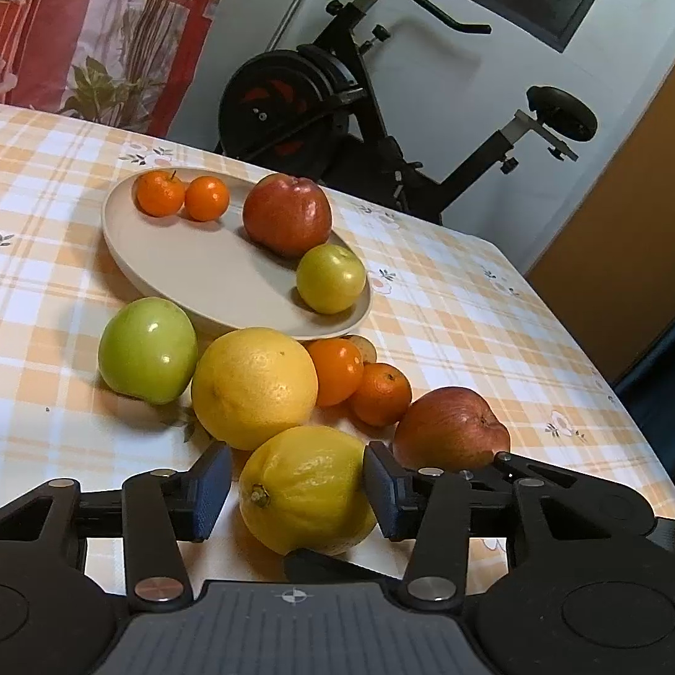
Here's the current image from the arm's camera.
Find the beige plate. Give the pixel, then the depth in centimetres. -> (206,271), 30.1 centimeters
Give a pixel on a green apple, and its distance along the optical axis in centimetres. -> (147,352), 18.5 centimeters
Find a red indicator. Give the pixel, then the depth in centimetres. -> not in frame
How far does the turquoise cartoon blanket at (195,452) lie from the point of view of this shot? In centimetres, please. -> turquoise cartoon blanket not found
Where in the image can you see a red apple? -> (451,429)
